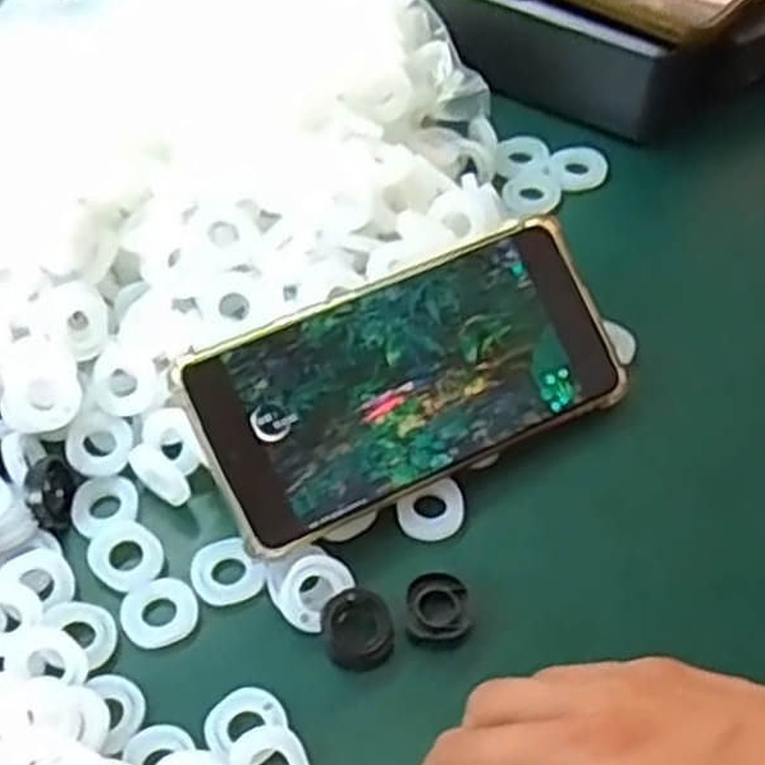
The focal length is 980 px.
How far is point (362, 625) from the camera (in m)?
0.335
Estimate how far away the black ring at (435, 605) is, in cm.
34.7
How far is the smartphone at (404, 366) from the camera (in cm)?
36.7
